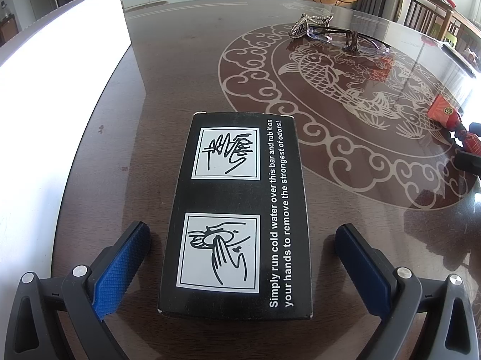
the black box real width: 2.2 inches
